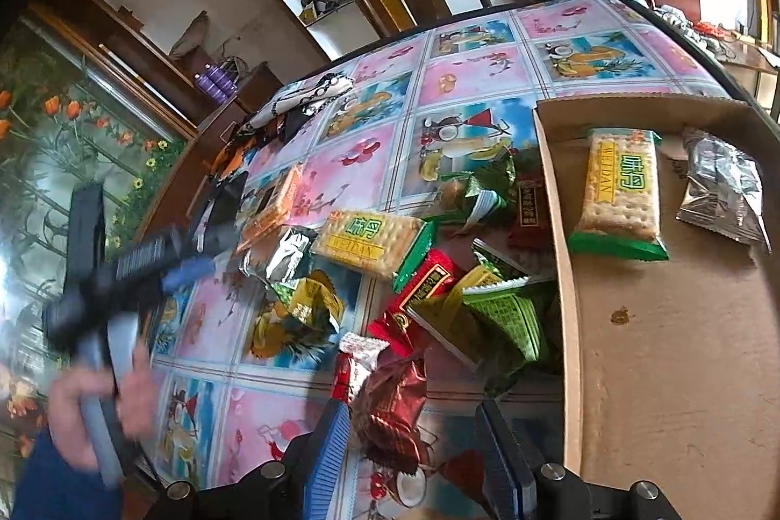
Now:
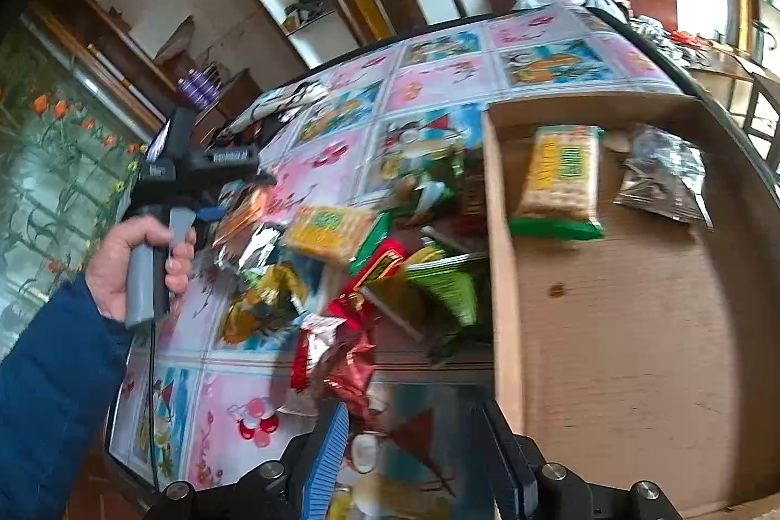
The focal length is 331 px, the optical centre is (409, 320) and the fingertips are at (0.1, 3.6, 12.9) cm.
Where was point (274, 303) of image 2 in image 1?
[308, 321]
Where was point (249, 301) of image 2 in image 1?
[278, 313]
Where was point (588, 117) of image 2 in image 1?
[642, 120]
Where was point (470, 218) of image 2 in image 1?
[525, 231]
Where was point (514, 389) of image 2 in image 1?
[575, 424]
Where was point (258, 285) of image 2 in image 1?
[290, 301]
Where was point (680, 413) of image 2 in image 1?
[732, 450]
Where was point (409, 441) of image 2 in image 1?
[460, 475]
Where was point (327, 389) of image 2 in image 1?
[373, 425]
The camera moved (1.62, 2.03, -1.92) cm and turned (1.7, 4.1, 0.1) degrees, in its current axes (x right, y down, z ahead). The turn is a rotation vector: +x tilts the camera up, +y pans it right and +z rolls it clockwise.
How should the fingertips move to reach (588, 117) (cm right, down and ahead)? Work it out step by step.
Same point in image 1: (642, 120)
Lens distortion: too large to triangulate
Depth ≈ 20.6 cm
Right of the camera ≈ 14.9 cm
Down from the camera ≈ -16.9 cm
From the fingertips = (right, down, depth) − fingertips = (14.9, -16.9, 20.6) − (0.1, 3.6, 12.9) = (14.8, -20.5, 7.7) cm
Would the fingertips close on that exact spot? no
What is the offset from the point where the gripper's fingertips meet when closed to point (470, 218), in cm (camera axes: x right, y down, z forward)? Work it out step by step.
Same point in image 1: (525, 231)
Lens distortion: too large to triangulate
Depth ≈ 21.6 cm
Right of the camera ≈ 4.2 cm
Down from the camera ≈ -7.0 cm
From the fingertips = (right, down, depth) − fingertips = (4.2, -7.0, 21.6) − (0.1, 3.6, 12.9) = (4.1, -10.6, 8.7) cm
Would the fingertips close on that exact spot? no
